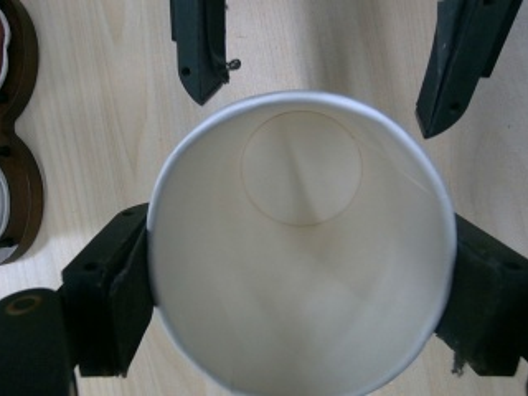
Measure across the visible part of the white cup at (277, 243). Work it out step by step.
Physical size ≈ 6.8 cm
Opposite edges: (149, 243), (454, 243)
Size in the image = 454 − 149 = 305 px
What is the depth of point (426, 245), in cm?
8.4
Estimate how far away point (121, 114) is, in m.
0.234
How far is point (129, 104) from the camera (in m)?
0.231
